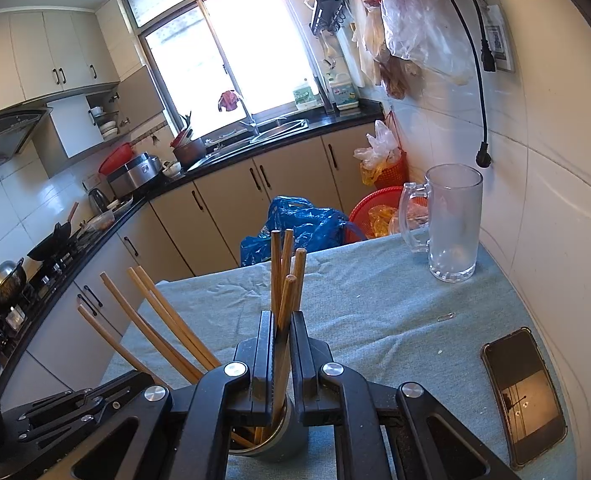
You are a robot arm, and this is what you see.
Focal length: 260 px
the surface at 491,280 observed depth - 29.5 cm
the surface at 267,240 distance from viewpoint - 81.7 cm
the surface at 279,98 depth (from camera) - 165.0 cm
depth separation the surface at 154,417 to the surface at 182,176 - 130.6 cm
est. distance the surface at 491,280 to the surface at 182,176 - 148.0 cm
straight-line distance the surface at 249,79 to the surface at 154,417 - 196.0 cm
